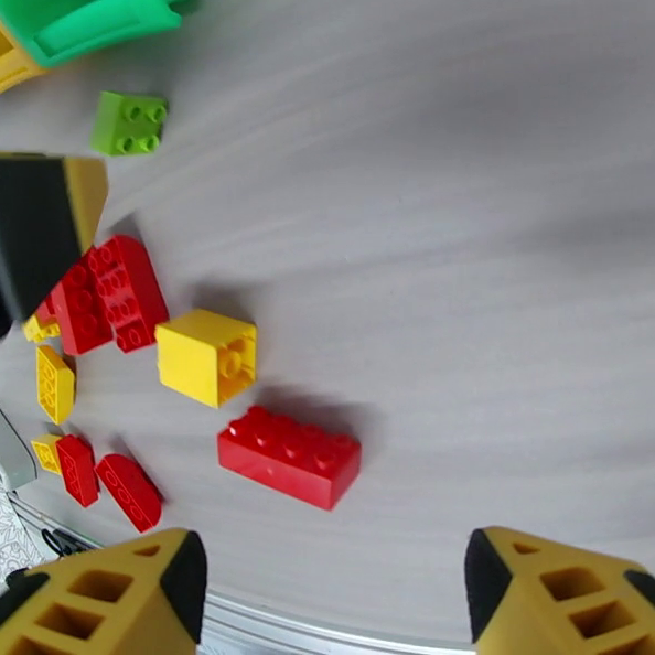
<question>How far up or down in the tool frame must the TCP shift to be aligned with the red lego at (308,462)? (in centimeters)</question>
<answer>The TCP, moving up or down in gripper coordinates to center on the red lego at (308,462), needs to go 6.1 cm down.</answer>
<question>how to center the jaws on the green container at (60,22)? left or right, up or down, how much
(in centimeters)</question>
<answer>Just 15.4 cm left and 15.2 cm up.</answer>
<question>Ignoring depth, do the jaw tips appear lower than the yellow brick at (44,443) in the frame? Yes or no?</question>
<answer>Yes.</answer>
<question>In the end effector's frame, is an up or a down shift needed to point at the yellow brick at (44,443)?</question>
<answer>In the gripper's own frame, pointing straight at the yellow brick at (44,443) requires the gripper to move down.</answer>
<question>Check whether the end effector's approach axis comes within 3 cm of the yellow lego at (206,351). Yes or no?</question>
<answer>no</answer>
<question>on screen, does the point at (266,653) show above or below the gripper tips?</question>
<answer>The point at (266,653) appears below the gripper tips in the shot.</answer>
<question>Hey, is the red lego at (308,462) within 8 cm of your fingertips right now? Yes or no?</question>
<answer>no</answer>
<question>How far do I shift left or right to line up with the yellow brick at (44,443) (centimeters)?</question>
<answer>28.1 cm left to line up with the yellow brick at (44,443).</answer>
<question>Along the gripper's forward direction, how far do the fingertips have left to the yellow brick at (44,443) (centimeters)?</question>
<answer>About 20.8 cm.</answer>
